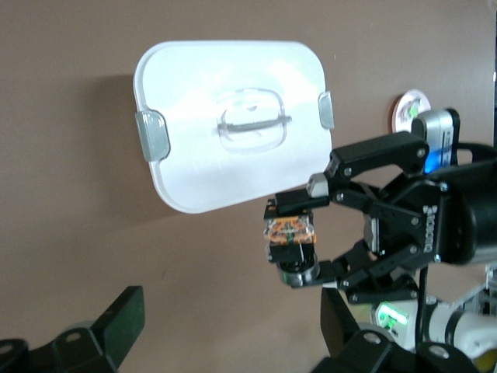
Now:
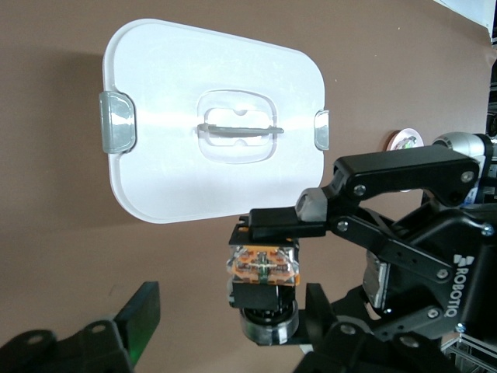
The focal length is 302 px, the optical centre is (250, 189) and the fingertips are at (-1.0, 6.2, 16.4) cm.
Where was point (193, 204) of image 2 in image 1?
[224, 193]
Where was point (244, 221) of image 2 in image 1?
[271, 202]
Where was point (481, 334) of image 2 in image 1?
[450, 260]
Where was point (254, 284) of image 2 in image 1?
[284, 245]
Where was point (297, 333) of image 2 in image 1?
[319, 276]
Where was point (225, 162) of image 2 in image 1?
[245, 153]
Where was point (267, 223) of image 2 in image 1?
[288, 202]
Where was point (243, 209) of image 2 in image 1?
[266, 191]
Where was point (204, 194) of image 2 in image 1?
[232, 183]
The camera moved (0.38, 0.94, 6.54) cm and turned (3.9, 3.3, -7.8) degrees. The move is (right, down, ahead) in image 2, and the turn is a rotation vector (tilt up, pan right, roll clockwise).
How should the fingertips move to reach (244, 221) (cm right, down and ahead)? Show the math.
Same point in image 1: (271, 202)
Lens distortion: small
Without the rotation = (271, 202) rotated by (-3.9, -3.3, 7.8) degrees = (250, 224)
Disparity in x = 250 - 244 = 6 px, too small to triangulate
Estimated depth ~ 16.5 cm
Right of the camera = (x - centre x) * depth / focal length = (244 - 250) * 16.5 / 302 = -0.3 cm
Down from the camera = (y - centre y) * depth / focal length = (221 - 189) * 16.5 / 302 = 1.7 cm
Offset = (right, down, depth) - fingertips = (-0.3, 1.7, 16.5) - (-1.0, 6.2, 16.4) = (0.7, -4.5, 0.1) cm
Between the fingers? no
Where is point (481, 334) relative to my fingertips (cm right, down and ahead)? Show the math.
Same point in image 1: (450, 260)
Lens distortion: small
Without the rotation = (450, 260) rotated by (-3.9, -3.3, 7.8) degrees = (417, 304)
Disparity in x = 417 - 481 = -64 px
Pixels from centre = 417 - 250 = 167 px
Depth = (focal length * move right - pixels from centre * move ahead) / disparity = (302 * 0.38 - 167 * 6.54) / (-64) = (114.76 - 1092.18) / (-64) = -977.42 / (-64) = 15.3 cm
Right of the camera = (x - centre x) * depth / focal length = (481 - 250) * 15.3 / 302 = 11.7 cm
Down from the camera = (y - centre y) * depth / focal length = (334 - 189) * 15.3 / 302 = 7.3 cm
Offset = (right, down, depth) - fingertips = (11.7, 7.3, 15.3) - (-1.0, 6.2, 16.4) = (12.7, 1.1, -1.1) cm
Between the fingers? no
